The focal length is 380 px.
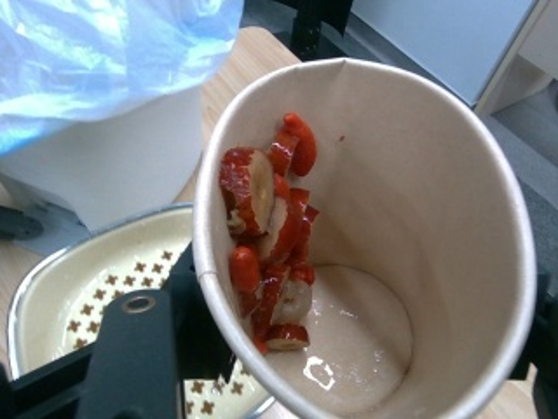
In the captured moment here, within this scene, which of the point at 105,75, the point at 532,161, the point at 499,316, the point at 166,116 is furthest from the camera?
the point at 532,161

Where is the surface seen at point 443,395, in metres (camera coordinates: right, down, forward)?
(0.032, 0.036, 0.071)

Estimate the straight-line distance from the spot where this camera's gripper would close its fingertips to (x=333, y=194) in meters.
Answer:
0.04

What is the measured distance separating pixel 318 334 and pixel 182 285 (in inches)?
3.00

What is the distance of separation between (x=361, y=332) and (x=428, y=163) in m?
0.07

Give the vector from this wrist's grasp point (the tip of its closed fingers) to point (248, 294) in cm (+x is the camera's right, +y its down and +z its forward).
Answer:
(-2.5, 1.3, -2.2)

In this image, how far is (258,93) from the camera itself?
9.0 centimetres

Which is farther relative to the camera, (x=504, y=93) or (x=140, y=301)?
(x=504, y=93)

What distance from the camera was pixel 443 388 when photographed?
75 mm

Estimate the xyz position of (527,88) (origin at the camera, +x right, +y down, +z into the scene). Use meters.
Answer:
(1.091, -0.534, 1.573)

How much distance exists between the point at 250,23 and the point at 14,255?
163.2cm

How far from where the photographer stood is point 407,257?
0.14 metres

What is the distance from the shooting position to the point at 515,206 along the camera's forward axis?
7.5 centimetres

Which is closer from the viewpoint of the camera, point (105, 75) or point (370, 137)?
point (370, 137)

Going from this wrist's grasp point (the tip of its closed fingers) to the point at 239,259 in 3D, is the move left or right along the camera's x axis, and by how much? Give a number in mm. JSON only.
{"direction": "left", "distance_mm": 26}

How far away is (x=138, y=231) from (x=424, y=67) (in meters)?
1.64

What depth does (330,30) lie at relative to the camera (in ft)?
5.68

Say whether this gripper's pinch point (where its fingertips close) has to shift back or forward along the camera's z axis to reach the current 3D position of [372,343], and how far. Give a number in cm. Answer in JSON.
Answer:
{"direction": "forward", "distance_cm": 2.6}

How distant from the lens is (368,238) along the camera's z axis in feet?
0.52

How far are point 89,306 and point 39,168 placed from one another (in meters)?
0.13

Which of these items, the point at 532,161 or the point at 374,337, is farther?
the point at 532,161

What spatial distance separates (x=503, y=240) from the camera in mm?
78

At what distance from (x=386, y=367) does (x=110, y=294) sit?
18.6 centimetres

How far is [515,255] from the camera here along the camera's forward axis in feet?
0.24

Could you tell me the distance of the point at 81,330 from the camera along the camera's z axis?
9.43 inches

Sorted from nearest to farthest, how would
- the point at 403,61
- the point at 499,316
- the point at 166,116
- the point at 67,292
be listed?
the point at 499,316 → the point at 67,292 → the point at 166,116 → the point at 403,61

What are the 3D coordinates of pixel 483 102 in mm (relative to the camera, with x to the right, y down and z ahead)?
(809, -424, 1432)
